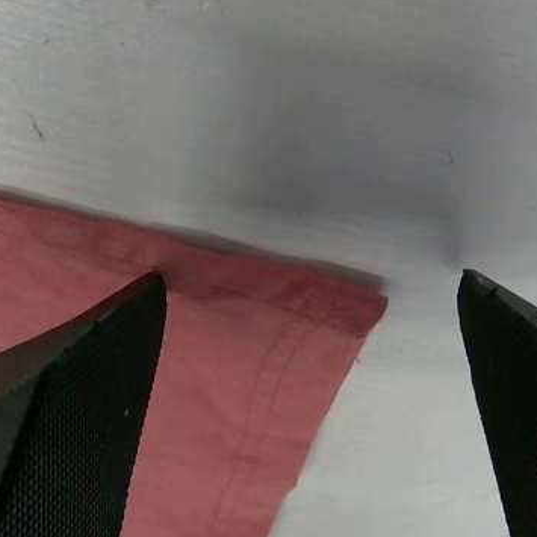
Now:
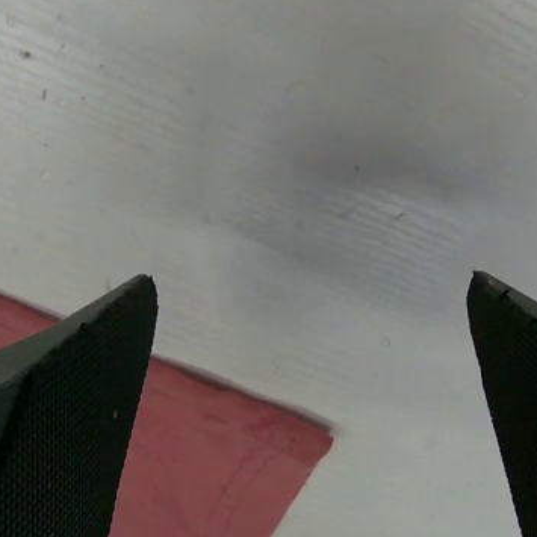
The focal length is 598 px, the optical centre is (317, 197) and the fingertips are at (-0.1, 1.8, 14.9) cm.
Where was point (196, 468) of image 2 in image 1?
[218, 355]
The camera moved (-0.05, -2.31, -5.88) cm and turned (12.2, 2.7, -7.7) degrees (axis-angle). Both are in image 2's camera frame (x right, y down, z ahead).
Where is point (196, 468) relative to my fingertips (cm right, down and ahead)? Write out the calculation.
Same point in image 1: (218, 355)
Lens distortion: small
Corrected for the turn = (218, 355) rotated by (-12.2, -2.7, 7.7) degrees = (148, 485)
Shift in x = 148 − 196 = -48 px
Pixels from centre = 148 − 317 = -169 px
Depth = (focal length × move right − pixels from centre × move ahead) / shift = (598 × (-0.05) − (-169) × (-5.88)) / (-48) = (-29.9 − 993.72) / (-48) = -1023.62 / (-48) = 21.3 cm
Right of the camera = (x − centre x) × depth / focal length = (196 − 317) × 21.3 / 598 = -4.3 cm
Down from the camera = (y − centre y) × depth / focal length = (468 − 197) × 21.3 / 598 = 9.7 cm
From the fingertips = (right, down, depth) − fingertips = (-4.3, 9.7, 21.3) − (-0.1, 1.8, 14.9) = (-4.2, 7.9, 6.4) cm
Would the fingertips close on that exact spot? no
